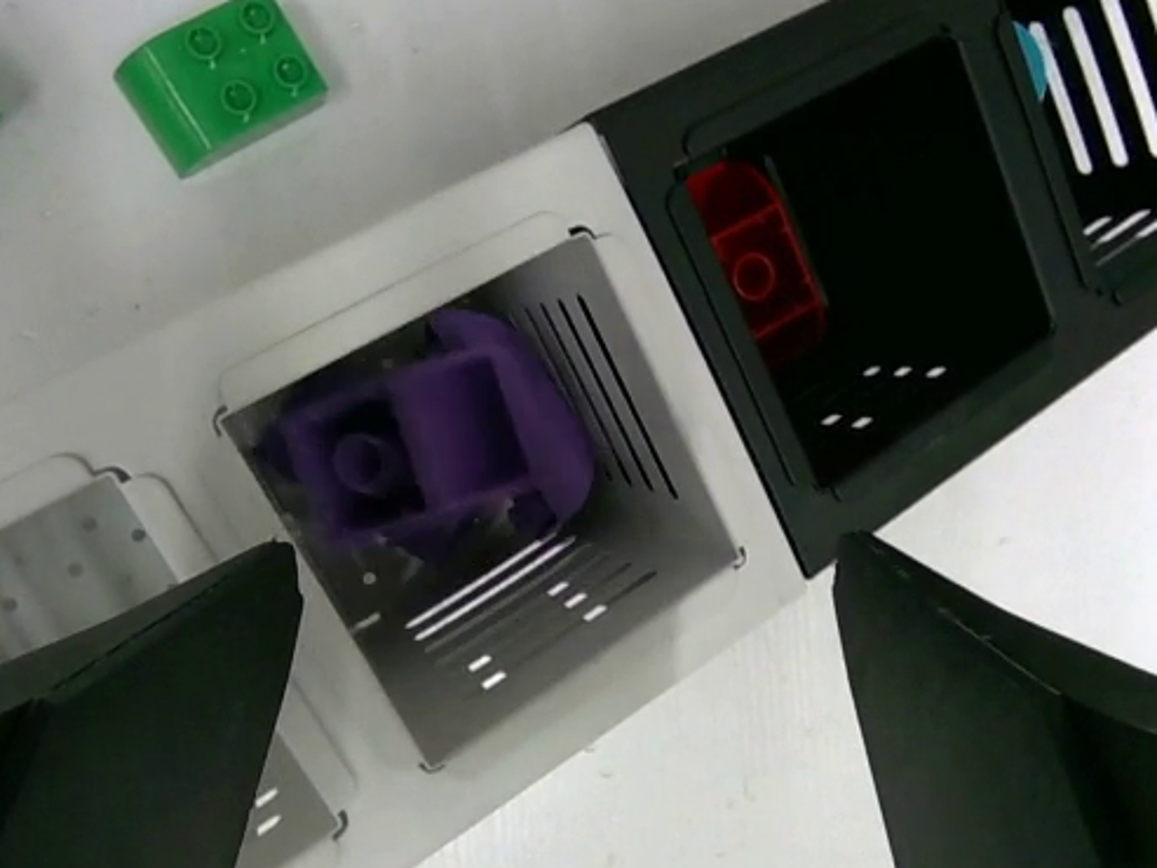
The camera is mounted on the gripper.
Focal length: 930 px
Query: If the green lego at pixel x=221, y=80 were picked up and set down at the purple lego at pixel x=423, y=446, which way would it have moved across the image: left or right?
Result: right
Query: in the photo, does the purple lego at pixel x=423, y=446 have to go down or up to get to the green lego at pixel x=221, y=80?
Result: up
